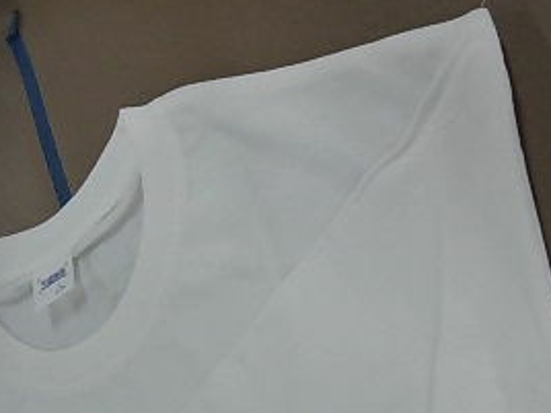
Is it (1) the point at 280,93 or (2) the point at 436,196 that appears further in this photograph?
(1) the point at 280,93

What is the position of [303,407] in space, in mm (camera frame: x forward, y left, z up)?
(439, -13, -93)

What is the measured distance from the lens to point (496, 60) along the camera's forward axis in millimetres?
397

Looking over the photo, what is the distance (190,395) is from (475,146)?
192 mm

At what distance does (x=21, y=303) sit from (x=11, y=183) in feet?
0.234

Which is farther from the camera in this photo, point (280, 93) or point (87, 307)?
point (87, 307)

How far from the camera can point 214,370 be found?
18.51 inches

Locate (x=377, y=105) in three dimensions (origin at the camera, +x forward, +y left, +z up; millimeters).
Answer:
(434, -47, 46)

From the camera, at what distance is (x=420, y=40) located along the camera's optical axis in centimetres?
42.4

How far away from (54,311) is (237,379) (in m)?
0.131

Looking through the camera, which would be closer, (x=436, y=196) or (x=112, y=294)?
(x=436, y=196)

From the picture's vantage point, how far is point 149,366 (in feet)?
1.622

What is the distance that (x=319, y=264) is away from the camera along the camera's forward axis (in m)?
0.442

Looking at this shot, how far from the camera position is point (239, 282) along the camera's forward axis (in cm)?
46.7

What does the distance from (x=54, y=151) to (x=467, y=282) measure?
0.872 feet

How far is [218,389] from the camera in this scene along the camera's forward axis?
0.467 metres

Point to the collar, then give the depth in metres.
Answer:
(50, 286), 0.528 metres

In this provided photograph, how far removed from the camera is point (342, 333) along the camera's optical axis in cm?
43.2
